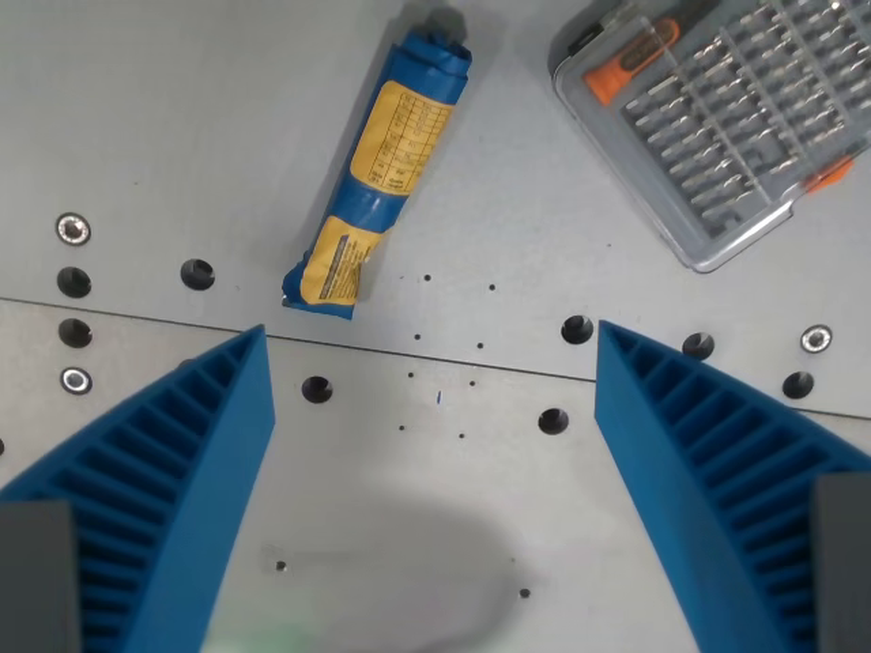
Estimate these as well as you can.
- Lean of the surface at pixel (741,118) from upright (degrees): 87°
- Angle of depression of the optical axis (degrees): 64°
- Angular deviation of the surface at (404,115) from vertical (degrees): 71°
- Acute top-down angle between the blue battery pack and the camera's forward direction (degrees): 28°
